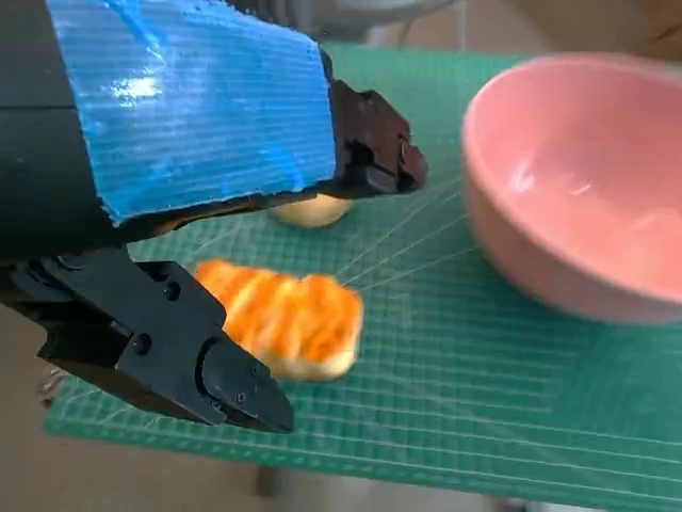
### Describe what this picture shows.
A black robot gripper with blue tape on it is above a green mat holding a pink bowl, an orange and yellow bread-like item, and a pale rounded object.

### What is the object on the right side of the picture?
A pink bowl

### Does the bowl near (575, 204) or the spot at (593, 347) sit farther from the camera? Answer in JSON.
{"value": "bowl near (575, 204)"}

### distance camera the bun near (310, 210)
Measure in cm. Roughly is fine. Answer in JSON.
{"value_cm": 31}

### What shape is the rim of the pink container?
Round

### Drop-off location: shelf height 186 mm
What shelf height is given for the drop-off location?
186 mm

